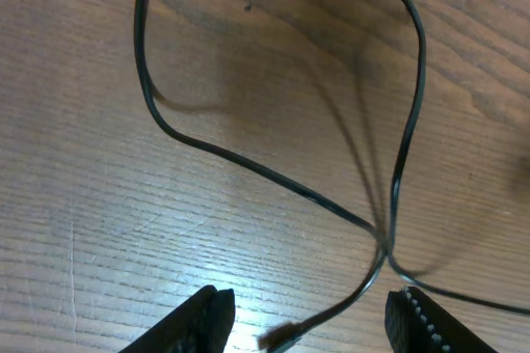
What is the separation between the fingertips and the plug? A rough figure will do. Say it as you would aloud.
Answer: twelve centimetres
